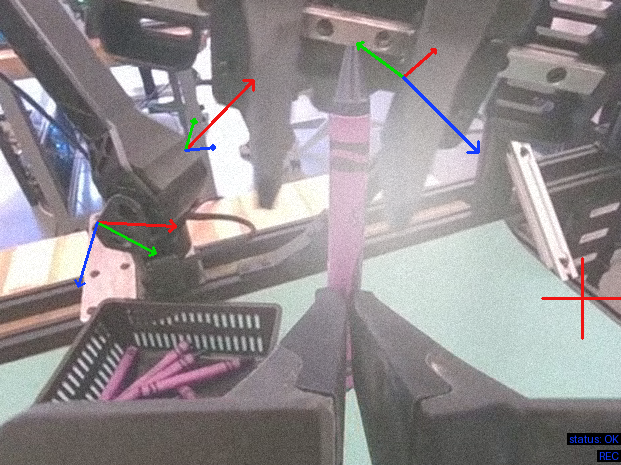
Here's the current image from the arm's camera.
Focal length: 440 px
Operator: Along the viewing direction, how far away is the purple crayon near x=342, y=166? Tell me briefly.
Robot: Maybe 0.096 meters.
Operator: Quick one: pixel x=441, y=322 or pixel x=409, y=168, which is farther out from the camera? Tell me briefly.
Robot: Pixel x=441, y=322 is further away.
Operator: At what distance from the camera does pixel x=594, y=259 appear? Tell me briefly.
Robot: The depth is 0.607 meters.
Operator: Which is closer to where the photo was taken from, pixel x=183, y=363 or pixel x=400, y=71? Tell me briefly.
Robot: Pixel x=400, y=71, it seems.
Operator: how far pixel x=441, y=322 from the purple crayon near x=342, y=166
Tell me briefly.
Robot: Straight line: 0.341 meters.
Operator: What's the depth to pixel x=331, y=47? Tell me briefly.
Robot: The depth is 0.164 meters.
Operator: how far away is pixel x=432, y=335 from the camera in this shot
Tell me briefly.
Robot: The camera is 0.390 meters from pixel x=432, y=335.
